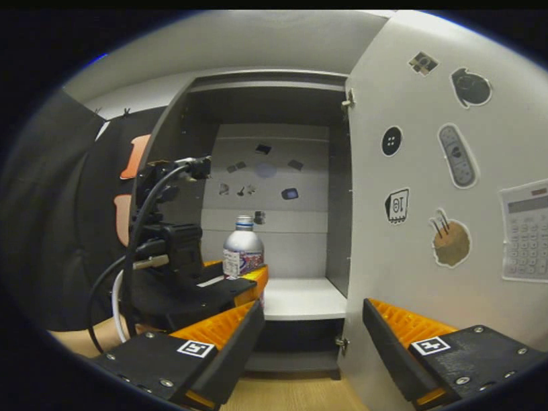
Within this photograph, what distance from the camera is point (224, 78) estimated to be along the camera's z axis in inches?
16.92

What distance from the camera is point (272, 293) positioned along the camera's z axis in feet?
1.490

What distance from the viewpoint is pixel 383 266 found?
0.207 metres

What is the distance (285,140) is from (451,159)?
1.986 feet

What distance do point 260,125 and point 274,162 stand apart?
16.2cm

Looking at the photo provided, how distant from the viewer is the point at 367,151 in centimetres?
27.7

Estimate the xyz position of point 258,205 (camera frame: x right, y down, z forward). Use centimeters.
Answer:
(-4.6, 0.1, 63.9)

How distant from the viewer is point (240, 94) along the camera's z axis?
1.503 feet

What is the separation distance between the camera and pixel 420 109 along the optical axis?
0.458 feet

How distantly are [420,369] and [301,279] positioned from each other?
1.873ft

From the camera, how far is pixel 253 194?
64.4cm

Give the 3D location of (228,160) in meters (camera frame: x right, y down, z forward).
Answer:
(-0.147, -0.163, 0.659)

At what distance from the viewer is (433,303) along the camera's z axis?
0.358 feet

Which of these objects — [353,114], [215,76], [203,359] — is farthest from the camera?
[215,76]

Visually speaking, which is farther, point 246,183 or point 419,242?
point 246,183

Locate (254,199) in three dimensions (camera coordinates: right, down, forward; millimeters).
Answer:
(-60, -20, 641)

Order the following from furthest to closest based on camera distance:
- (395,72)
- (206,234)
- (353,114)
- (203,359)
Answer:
1. (206,234)
2. (353,114)
3. (395,72)
4. (203,359)

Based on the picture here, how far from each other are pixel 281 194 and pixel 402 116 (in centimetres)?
48.8

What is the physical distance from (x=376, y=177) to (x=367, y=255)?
11.8 cm

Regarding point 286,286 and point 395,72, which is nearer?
point 395,72

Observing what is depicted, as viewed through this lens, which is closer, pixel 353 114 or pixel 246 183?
pixel 353 114

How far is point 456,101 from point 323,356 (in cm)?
63.0

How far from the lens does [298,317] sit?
1.068 ft
